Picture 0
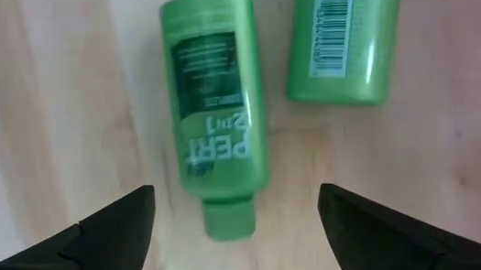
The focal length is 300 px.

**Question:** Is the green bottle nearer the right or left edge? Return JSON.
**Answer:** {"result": "right"}

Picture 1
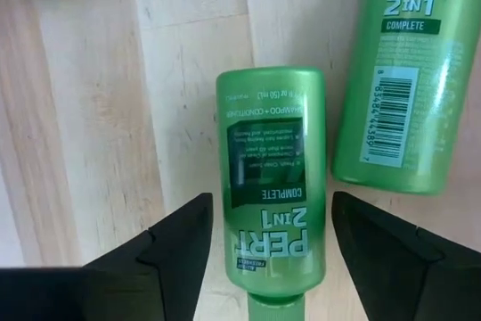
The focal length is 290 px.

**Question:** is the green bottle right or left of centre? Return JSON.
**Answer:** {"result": "right"}

